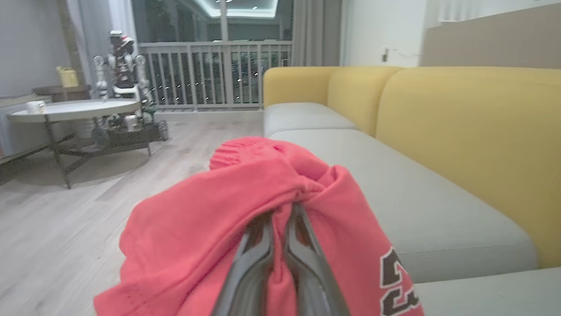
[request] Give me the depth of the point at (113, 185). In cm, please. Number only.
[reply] 176
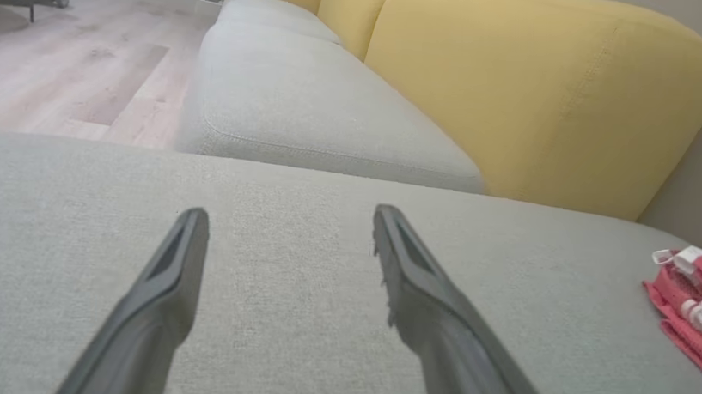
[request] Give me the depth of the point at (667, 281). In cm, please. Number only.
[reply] 45
